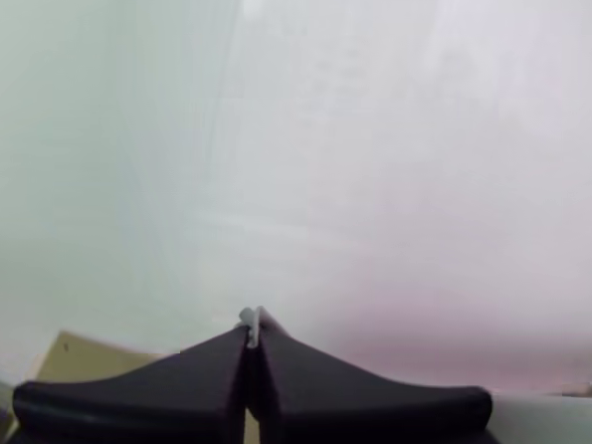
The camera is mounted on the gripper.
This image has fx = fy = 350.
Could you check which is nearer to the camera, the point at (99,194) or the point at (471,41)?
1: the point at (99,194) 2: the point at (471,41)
2: the point at (471,41)
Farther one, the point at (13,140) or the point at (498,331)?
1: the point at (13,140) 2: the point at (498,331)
2: the point at (498,331)
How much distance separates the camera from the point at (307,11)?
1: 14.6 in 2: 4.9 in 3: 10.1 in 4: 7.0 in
3: 10.1 in
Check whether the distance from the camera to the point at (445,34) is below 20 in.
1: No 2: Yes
2: Yes
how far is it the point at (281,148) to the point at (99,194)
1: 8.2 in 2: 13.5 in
1: 8.2 in
